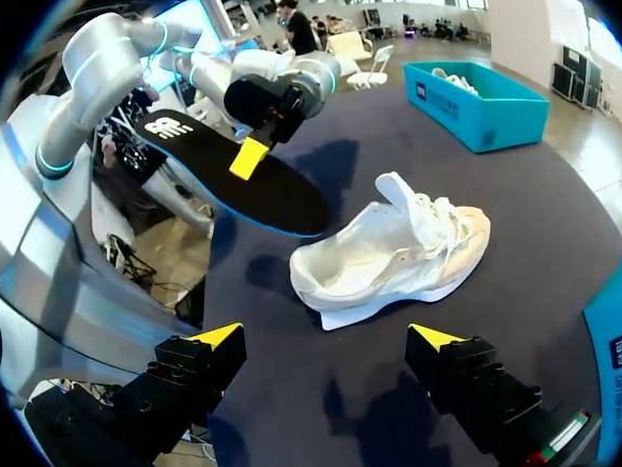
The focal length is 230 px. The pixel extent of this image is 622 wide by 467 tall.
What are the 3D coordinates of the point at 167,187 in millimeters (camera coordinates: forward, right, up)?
(1333, -1011, 330)

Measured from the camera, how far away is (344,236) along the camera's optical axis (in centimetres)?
27.4

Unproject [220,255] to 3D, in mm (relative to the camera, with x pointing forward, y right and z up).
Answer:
(453, -195, -45)

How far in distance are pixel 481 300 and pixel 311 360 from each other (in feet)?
0.830

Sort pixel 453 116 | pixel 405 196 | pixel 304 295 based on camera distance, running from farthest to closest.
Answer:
1. pixel 453 116
2. pixel 304 295
3. pixel 405 196

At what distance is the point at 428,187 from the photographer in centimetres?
38.1

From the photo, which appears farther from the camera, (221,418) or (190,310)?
(190,310)

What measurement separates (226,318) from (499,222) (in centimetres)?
50.7

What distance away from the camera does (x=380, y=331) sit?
0.875 feet

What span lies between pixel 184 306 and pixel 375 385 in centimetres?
102.4

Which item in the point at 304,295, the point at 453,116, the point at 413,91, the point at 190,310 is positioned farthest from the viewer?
the point at 190,310

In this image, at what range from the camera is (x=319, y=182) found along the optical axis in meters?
0.485

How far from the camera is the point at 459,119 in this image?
1.303 feet

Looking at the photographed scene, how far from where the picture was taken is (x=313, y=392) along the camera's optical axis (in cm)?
24.4

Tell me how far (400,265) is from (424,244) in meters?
0.031

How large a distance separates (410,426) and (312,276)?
8.91 inches

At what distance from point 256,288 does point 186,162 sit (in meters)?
0.250

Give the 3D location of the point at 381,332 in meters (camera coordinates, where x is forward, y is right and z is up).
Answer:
(0.266, 0.092, -0.130)

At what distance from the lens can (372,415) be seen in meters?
0.203

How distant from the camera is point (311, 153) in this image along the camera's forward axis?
0.571 metres

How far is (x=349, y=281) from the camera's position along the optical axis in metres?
0.304

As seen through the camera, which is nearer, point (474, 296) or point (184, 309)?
point (474, 296)

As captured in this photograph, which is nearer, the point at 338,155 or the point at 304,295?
the point at 304,295
